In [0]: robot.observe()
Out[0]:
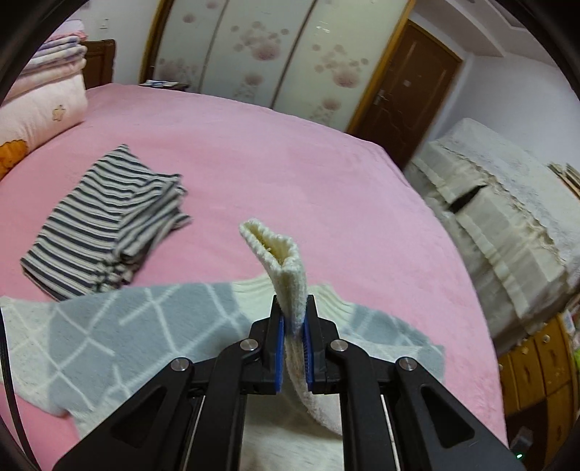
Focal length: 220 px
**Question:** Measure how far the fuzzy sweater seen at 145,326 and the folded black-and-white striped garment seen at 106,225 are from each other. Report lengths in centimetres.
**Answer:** about 17.8 cm

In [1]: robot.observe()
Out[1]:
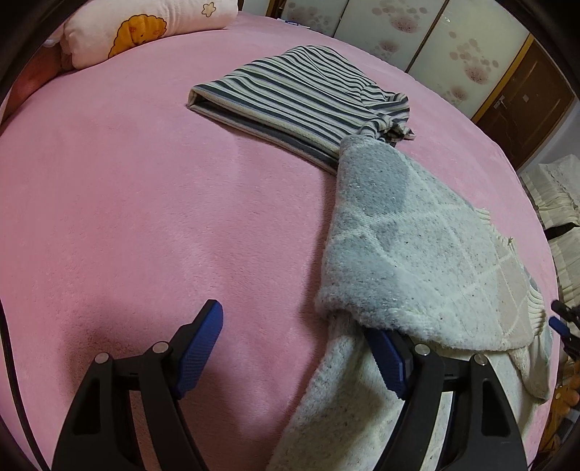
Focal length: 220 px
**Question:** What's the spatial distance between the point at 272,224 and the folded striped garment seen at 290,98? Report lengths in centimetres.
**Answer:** about 16.2 cm

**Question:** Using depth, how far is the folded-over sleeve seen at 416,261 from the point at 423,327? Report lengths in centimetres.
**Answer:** about 4.8 cm

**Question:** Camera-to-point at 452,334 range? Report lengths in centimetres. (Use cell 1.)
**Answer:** about 8.8 cm

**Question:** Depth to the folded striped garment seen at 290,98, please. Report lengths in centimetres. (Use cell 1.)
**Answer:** about 21.0 cm

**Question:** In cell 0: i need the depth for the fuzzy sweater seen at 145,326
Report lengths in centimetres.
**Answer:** about 20.1 cm

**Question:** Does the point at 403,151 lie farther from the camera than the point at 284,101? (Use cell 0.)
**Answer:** yes

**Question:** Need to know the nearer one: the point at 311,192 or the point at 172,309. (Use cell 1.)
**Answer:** the point at 172,309

